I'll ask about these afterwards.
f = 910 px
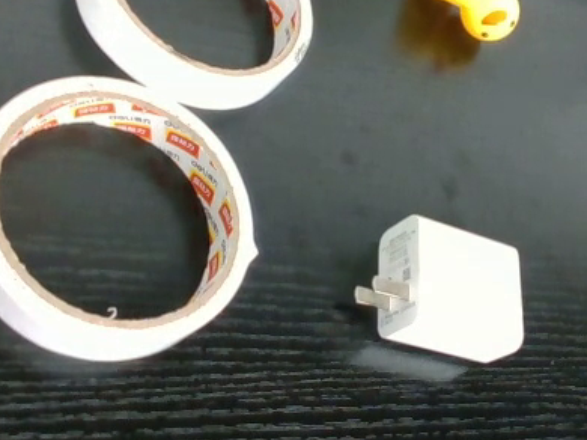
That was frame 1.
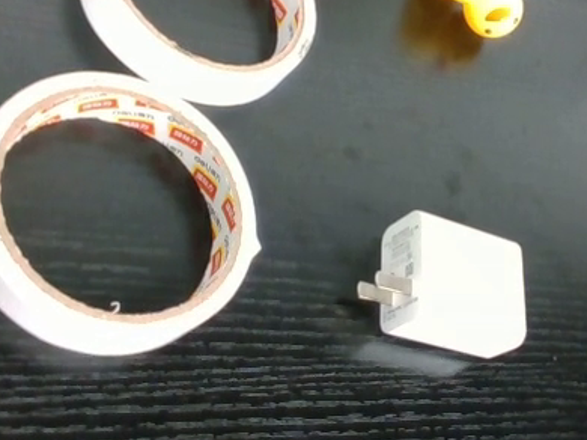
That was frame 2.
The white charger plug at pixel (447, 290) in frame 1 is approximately 6 centimetres in width.
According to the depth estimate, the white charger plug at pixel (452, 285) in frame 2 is 35 centimetres from the camera.
